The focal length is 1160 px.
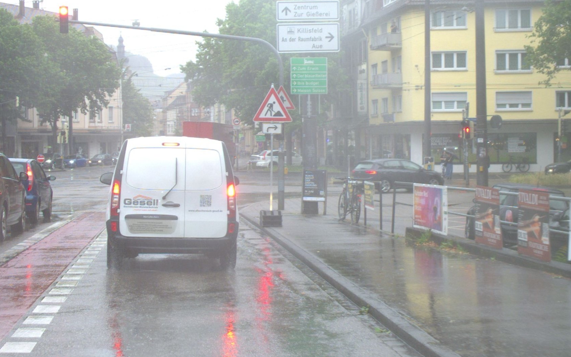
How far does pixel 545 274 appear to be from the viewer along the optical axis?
14.0 m

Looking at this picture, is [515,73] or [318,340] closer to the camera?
[318,340]

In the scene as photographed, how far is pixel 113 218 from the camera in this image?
584 inches

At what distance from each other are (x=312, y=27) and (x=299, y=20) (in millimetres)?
437

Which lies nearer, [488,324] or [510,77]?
[488,324]

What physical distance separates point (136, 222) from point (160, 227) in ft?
1.02

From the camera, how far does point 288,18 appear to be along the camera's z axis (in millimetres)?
32352

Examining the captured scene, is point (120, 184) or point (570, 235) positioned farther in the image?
point (120, 184)

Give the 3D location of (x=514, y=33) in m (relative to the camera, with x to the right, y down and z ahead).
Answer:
(15.20, -9.60, 77.23)

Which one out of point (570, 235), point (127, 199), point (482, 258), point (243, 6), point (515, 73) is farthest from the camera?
point (515, 73)

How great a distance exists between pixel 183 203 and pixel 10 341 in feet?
17.4

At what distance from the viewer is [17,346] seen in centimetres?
948

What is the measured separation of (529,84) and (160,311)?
65.5m

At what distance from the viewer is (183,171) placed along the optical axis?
48.6 ft

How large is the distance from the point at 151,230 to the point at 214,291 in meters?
1.12

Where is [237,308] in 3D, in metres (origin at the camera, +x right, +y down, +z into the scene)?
(-0.62, 1.67, 14.94)

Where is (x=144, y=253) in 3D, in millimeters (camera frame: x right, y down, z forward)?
(-1804, 953, 14789)

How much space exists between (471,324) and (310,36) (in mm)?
22801

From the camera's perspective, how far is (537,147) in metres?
77.4

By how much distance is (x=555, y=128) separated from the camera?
77085 millimetres

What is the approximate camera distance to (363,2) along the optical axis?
32235 mm

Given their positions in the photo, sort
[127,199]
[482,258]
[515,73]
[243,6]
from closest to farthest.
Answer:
[127,199]
[482,258]
[243,6]
[515,73]

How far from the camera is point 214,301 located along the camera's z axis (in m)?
14.8
